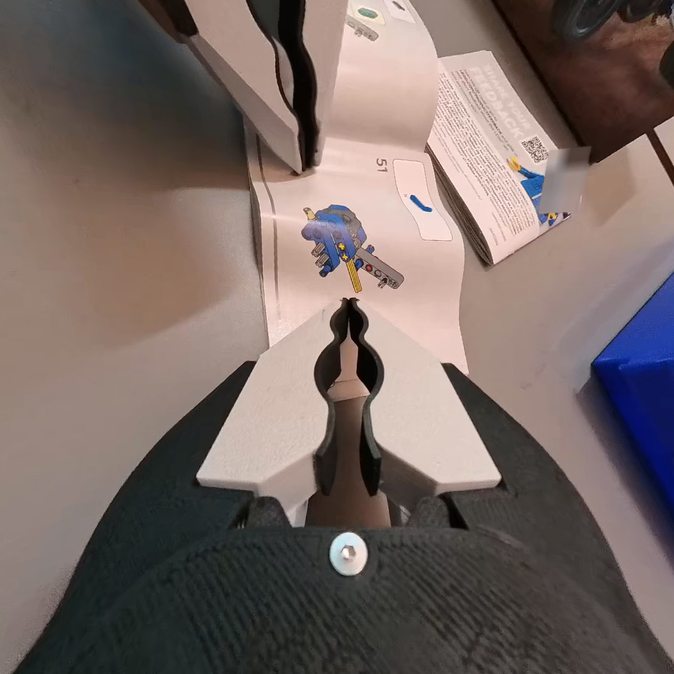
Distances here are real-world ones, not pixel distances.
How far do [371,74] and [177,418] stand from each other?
0.19m

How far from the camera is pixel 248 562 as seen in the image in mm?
50

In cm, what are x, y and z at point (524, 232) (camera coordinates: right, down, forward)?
(11.7, -6.6, 19.5)

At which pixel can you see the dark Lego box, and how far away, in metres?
[607, 31], 0.199 metres

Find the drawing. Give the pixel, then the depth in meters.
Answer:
[338,246], 0.153 meters

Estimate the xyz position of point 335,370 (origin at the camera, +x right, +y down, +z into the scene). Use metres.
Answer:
(0.000, 0.011, 0.110)

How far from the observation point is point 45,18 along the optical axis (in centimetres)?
13.1

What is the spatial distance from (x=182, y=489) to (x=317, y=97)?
14.3cm

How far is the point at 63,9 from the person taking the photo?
0.13 m

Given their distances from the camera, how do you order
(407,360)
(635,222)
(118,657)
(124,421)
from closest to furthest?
1. (118,657)
2. (407,360)
3. (124,421)
4. (635,222)

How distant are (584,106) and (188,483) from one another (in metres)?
0.34

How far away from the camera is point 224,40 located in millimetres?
101

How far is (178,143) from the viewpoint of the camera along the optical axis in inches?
5.57

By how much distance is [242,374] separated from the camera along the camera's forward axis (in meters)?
0.09

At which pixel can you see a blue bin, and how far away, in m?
(669,382), 0.162 m

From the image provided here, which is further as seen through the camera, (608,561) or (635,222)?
(635,222)

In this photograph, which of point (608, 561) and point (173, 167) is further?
point (173, 167)

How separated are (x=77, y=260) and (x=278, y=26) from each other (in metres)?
0.12

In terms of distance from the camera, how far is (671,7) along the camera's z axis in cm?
17.6

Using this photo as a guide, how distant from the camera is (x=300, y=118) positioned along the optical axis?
0.14 metres
